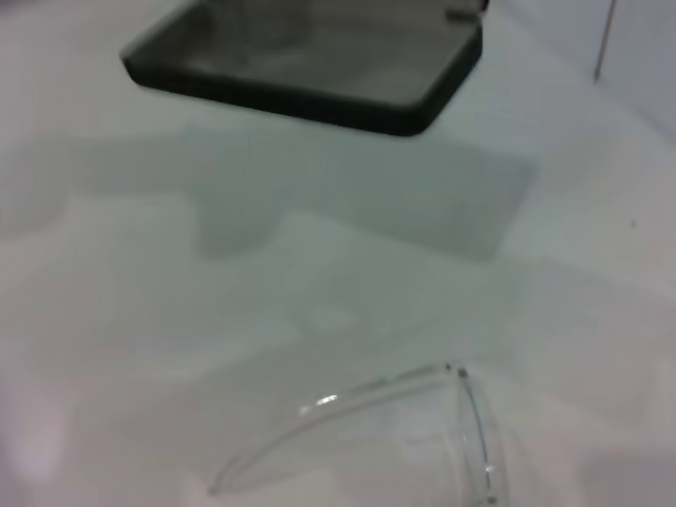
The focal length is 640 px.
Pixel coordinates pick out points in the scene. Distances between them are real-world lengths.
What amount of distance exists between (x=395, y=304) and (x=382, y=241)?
55mm

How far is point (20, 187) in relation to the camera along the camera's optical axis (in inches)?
20.57

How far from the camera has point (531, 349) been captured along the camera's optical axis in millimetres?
400

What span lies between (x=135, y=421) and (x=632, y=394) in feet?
0.965

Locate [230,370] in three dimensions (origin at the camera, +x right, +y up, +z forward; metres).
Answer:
(-0.072, -0.073, 0.404)

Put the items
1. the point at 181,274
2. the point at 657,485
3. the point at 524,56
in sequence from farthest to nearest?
the point at 524,56 → the point at 181,274 → the point at 657,485

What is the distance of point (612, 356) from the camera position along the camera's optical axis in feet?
1.293

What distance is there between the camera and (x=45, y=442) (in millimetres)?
381

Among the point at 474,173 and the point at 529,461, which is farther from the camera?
the point at 474,173

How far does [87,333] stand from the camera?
1.402 ft

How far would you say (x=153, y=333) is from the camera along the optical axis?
1.390 ft

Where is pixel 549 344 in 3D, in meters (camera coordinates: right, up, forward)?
(0.128, -0.056, 0.401)

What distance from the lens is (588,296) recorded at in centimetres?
42.1

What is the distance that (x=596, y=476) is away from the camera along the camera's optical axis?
352 mm

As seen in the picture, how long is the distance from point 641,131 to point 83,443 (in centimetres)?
46.1

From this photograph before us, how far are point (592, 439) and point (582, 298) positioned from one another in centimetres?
9.6

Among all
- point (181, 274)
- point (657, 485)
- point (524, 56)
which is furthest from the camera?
point (524, 56)

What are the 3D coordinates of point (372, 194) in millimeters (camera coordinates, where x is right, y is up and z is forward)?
(21, 46, 487)

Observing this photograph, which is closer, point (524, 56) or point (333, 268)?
point (333, 268)

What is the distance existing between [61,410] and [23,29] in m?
0.467

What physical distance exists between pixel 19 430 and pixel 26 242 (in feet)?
0.517

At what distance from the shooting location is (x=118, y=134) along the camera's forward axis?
0.553 m

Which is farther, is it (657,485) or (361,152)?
(361,152)
